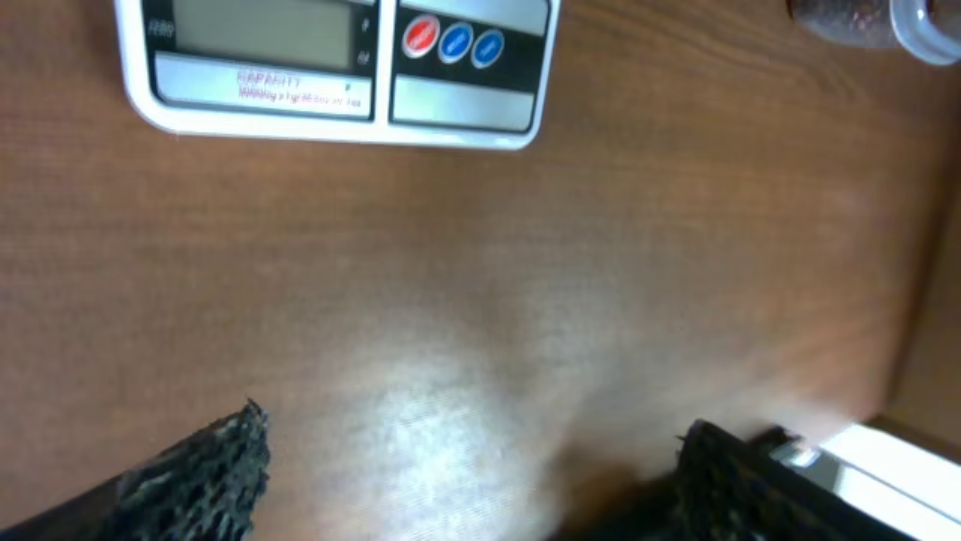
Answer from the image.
fingertips to the scale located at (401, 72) under 7.5 centimetres? No.
